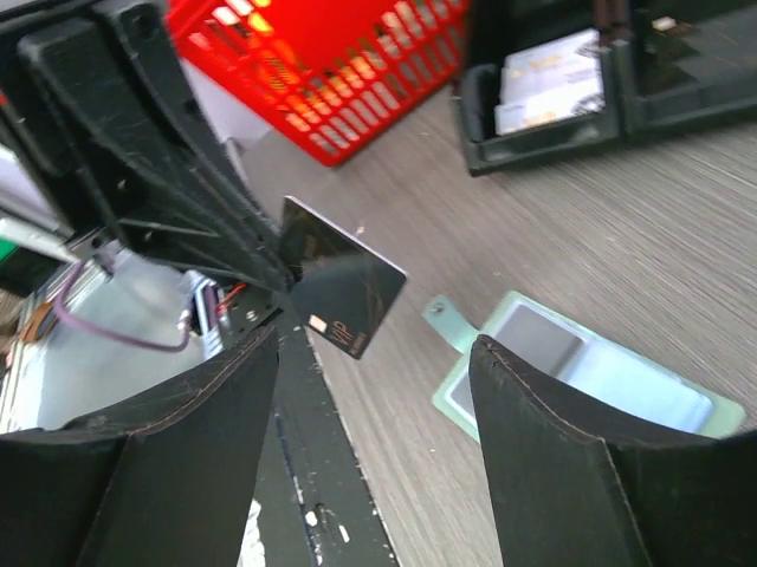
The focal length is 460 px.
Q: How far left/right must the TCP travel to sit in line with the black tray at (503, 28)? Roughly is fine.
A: 12 cm right
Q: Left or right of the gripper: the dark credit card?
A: left
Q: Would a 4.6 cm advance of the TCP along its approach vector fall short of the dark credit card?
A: no
